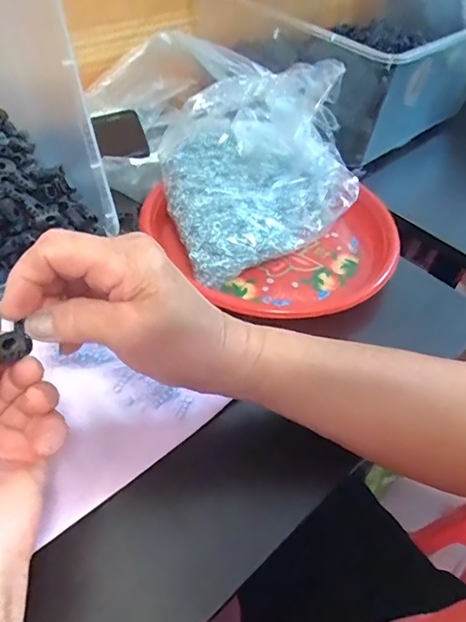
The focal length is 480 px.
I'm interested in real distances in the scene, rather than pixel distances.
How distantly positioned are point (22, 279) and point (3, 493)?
102 millimetres

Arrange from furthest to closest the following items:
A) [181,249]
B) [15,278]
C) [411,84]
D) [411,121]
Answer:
[411,121] → [411,84] → [181,249] → [15,278]

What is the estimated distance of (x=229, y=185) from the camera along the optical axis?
1.499 feet

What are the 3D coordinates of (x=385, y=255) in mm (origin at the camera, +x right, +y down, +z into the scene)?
(150, -55, 476)

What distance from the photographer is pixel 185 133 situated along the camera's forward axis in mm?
493

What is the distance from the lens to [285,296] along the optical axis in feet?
1.408

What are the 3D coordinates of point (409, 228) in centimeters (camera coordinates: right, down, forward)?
(18.4, -8.6, 50.6)

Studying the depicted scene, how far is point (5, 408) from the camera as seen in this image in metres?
0.278

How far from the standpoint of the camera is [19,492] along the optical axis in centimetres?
22.4

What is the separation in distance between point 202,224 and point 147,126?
225 millimetres

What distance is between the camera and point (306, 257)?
46.6 centimetres

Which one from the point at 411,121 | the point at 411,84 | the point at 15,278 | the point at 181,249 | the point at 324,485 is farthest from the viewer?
the point at 411,121

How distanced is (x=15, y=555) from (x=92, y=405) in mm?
150

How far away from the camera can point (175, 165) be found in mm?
479

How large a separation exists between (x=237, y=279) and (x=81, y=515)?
0.755ft

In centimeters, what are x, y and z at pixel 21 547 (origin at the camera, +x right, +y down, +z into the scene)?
(-9.2, 10.3, 21.0)

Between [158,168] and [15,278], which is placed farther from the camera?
[158,168]

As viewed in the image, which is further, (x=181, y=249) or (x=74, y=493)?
(x=181, y=249)

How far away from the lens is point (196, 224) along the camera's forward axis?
43.1 centimetres

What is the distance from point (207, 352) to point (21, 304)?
99 millimetres

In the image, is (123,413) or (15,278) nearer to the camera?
(15,278)

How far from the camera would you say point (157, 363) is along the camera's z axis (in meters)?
0.253

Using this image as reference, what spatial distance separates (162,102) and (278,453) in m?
0.472
